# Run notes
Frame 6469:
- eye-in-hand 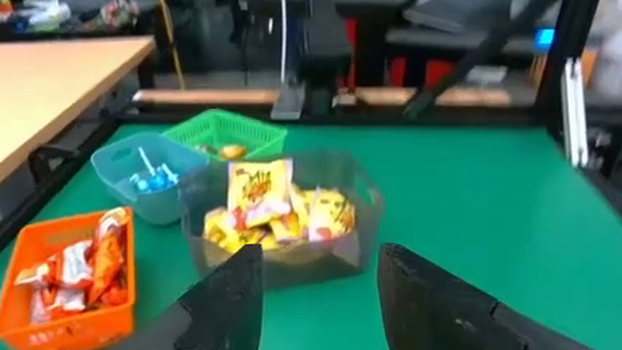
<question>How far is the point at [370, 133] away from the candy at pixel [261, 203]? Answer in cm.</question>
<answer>31.1 cm.</answer>
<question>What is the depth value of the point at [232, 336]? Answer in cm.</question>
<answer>6.8 cm.</answer>
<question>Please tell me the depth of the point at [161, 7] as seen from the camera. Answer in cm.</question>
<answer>225.2 cm.</answer>
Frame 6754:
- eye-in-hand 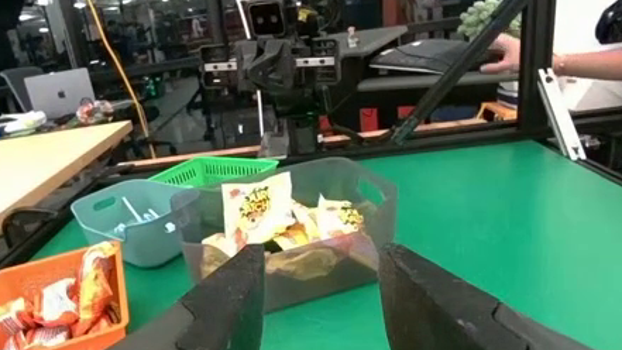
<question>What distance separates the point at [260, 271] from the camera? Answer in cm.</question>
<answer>9.4 cm.</answer>
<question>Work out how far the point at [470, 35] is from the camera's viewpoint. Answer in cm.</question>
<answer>112.2 cm.</answer>
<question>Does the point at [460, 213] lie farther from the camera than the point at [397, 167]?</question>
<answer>No.</answer>
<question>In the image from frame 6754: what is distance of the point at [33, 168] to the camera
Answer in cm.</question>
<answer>87.1 cm.</answer>
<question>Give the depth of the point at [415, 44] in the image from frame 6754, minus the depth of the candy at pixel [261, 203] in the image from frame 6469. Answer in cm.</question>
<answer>81.9 cm.</answer>
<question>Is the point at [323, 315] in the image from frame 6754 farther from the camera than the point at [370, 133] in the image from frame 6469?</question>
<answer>No.</answer>
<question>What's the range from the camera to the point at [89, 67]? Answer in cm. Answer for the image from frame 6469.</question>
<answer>103.5 cm.</answer>
